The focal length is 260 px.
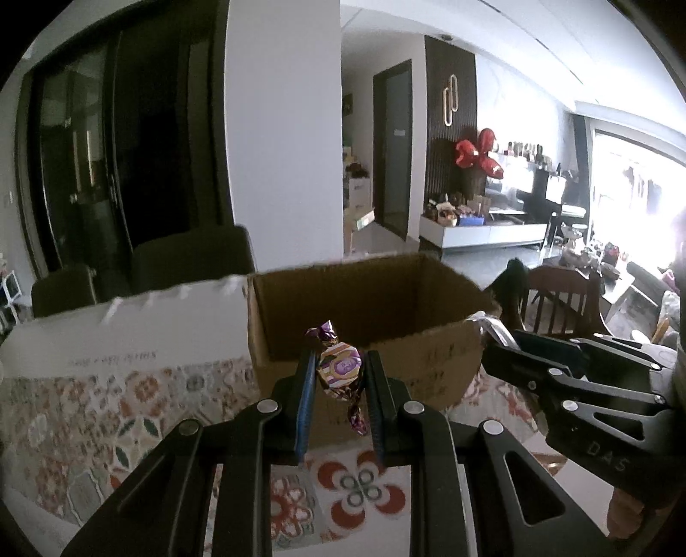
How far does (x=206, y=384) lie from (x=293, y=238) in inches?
45.73

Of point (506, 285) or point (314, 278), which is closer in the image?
point (314, 278)

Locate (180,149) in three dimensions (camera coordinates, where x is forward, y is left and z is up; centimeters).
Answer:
(111.5, 88.6, 79.2)

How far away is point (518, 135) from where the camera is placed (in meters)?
2.256

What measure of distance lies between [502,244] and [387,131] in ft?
6.331

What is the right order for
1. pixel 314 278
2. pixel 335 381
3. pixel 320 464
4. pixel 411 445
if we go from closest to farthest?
pixel 411 445 < pixel 335 381 < pixel 320 464 < pixel 314 278

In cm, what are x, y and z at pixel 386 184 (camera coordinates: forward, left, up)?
(315.8, -60.4, 138.0)

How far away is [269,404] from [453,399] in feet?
0.916

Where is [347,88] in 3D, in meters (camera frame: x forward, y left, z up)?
(3.195, -0.124, 3.141)

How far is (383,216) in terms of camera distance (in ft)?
11.221

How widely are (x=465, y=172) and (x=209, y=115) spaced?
2342 mm

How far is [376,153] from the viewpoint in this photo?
3110mm

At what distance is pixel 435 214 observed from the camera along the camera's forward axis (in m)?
2.236

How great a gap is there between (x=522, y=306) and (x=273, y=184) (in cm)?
119.4

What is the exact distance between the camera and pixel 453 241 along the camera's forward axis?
222.7cm

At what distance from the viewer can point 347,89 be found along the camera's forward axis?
10.530 ft

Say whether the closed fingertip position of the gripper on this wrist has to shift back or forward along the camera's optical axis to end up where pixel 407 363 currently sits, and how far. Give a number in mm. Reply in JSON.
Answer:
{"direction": "forward", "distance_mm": 78}

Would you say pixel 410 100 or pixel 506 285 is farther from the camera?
pixel 410 100

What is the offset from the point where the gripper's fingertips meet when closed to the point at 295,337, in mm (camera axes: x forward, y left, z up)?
(208, 58, -25)

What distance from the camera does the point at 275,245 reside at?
4.573ft

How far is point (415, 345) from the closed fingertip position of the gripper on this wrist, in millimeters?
91

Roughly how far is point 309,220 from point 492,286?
3.455 feet

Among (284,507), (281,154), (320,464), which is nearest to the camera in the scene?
(284,507)

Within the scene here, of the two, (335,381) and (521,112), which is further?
(521,112)

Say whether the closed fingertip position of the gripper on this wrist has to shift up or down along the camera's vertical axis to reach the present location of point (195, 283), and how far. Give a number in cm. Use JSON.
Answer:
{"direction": "up", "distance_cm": 5.4}

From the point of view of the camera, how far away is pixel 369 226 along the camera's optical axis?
3.336 meters

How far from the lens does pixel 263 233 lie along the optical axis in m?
1.336
